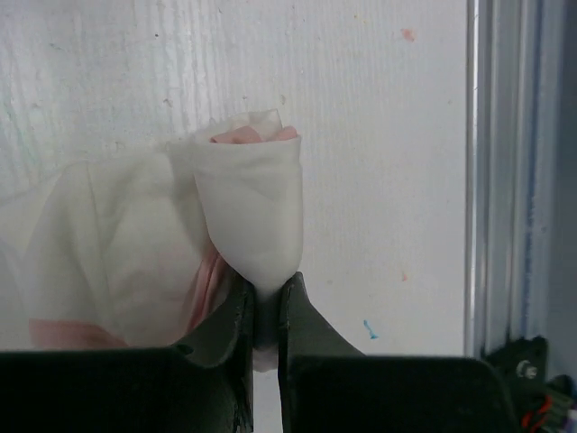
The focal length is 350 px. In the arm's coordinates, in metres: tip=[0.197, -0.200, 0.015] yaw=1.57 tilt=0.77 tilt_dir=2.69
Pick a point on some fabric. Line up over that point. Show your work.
Fabric: at (119, 252)
Where the gripper would land: (266, 270)
Offset right in the image: about -0.058 m
Offset up in the image: about 0.016 m
Image right, in the arm's axes = (cos(yaw), sin(yaw)) = (cos(1.57), sin(1.57)) = (0.001, 1.000)
Image up, in the arm's axes = (-sin(yaw), cos(yaw)) = (-1.000, 0.001)
Move = offset right * image right + offset up * image up = -0.058 * (0.001, 1.000) + 0.016 * (-1.000, 0.001) = (-0.016, -0.058) m
Target = tip + move = (0.197, -0.200) + (-0.016, -0.058) = (0.181, -0.258) m
Length of the move = sqrt((-0.016)^2 + (-0.058)^2) = 0.060 m
Lined up to begin with (within 0.02 m)? 0.060 >= 0.02, so no
